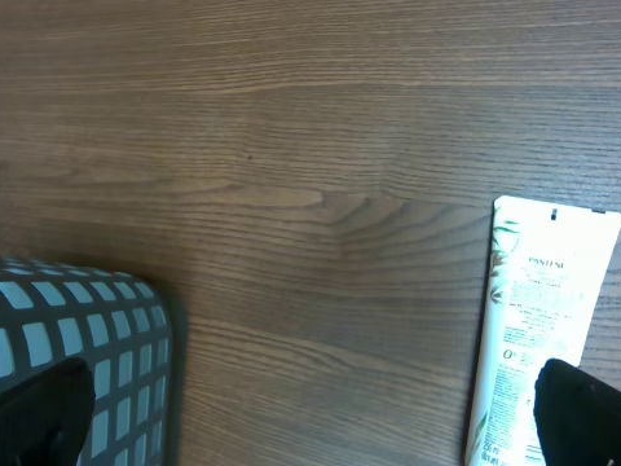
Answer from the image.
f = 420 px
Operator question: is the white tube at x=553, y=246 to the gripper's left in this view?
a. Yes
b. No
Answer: b
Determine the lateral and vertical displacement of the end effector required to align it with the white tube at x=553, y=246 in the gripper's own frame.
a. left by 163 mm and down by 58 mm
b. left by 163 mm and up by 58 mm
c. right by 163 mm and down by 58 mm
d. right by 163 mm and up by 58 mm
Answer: c
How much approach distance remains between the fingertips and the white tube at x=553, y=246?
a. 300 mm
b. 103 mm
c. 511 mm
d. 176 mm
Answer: d
